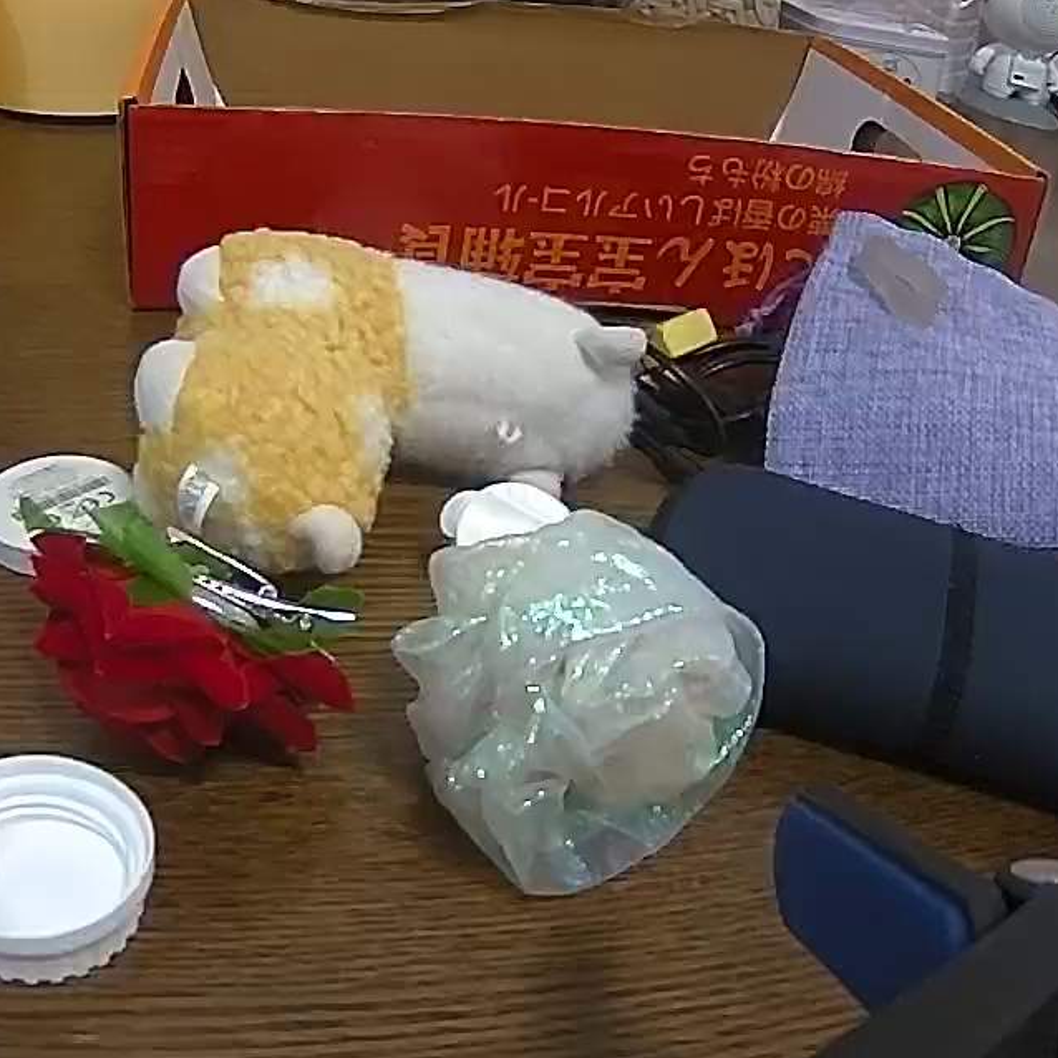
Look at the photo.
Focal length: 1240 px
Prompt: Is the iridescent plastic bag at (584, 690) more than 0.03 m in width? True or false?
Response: true

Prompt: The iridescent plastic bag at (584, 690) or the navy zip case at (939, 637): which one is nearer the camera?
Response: Looks like the iridescent plastic bag.

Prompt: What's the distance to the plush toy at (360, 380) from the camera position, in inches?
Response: Somewhere near 11.0 in.

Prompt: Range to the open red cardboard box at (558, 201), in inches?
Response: 15.4 in from the camera.

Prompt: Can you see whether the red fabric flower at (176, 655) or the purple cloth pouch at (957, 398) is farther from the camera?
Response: The purple cloth pouch is the more distant one.

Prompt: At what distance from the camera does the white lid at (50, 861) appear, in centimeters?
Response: It's 19.5 cm away.

